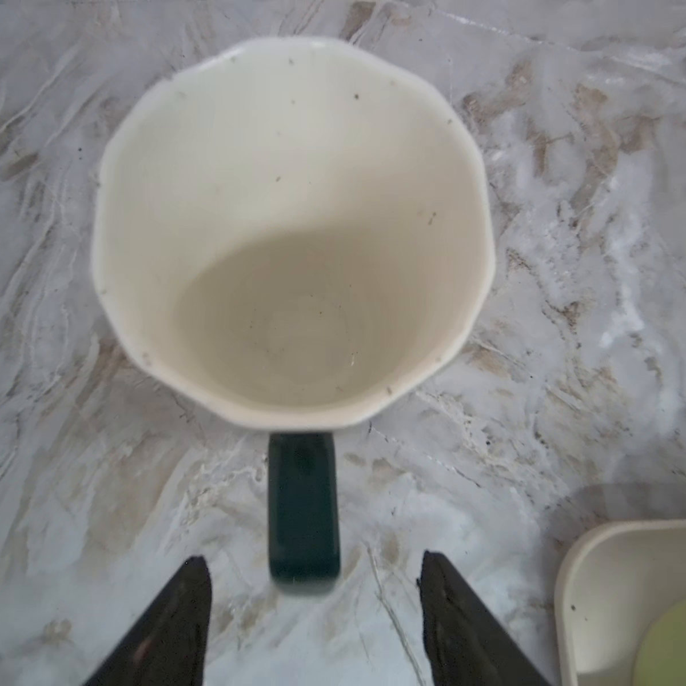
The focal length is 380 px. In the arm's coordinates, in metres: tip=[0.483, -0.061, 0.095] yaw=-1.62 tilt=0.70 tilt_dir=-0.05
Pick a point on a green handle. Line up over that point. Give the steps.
Green handle: at (304, 534)
Where the gripper would land: (315, 584)
Error right in the picture ≈ -0.002 m
Error up in the picture ≈ 0.013 m
Picture right, in the arm's axes = (cos(yaw), sin(yaw)) = (cos(-1.62), sin(-1.62)) = (-0.049, -0.999)
Picture up, in the arm's axes = (-sin(yaw), cos(yaw)) = (0.999, -0.049)
Move = error right · picture right + error up · picture up = -0.002 · (-0.049, -0.999) + 0.013 · (0.999, -0.049) = (0.013, 0.001) m
New position = tip + move = (0.483, -0.061) + (0.013, 0.001) = (0.496, -0.060) m
Length of the move = √(0.013² + 0.001²) = 0.013 m
Already lined up (within 0.02 m)? 0.013 < 0.02, so yes
